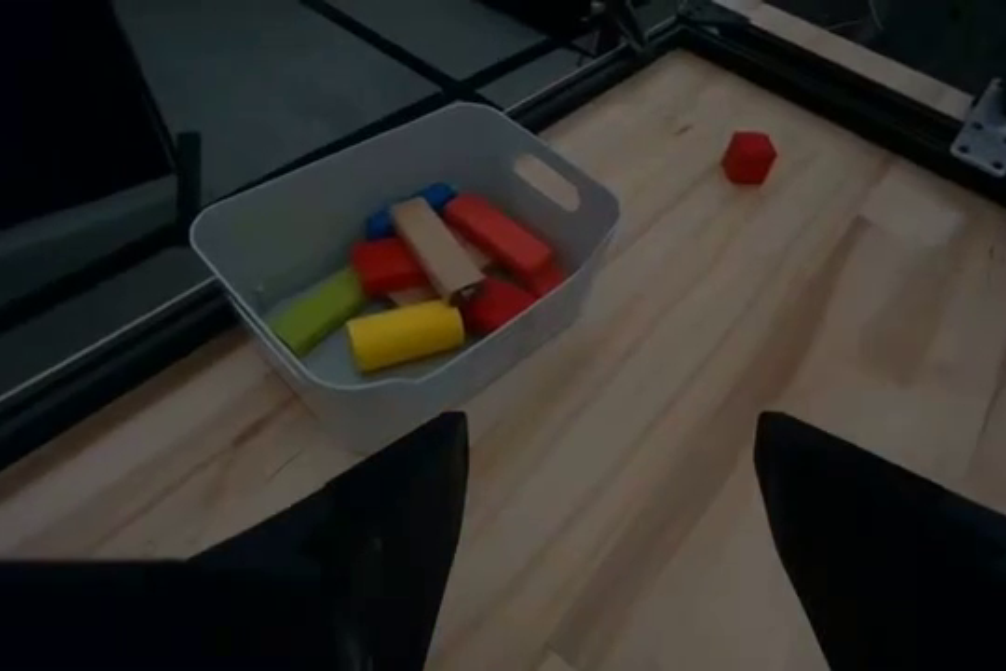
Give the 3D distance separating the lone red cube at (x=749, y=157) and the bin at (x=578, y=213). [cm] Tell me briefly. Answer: About 19.7 cm, straight-line.
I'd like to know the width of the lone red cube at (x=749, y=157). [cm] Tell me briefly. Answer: Around 4.1 cm, I'd say.
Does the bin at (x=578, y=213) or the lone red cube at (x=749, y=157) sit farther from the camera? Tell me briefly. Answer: Farther: the lone red cube
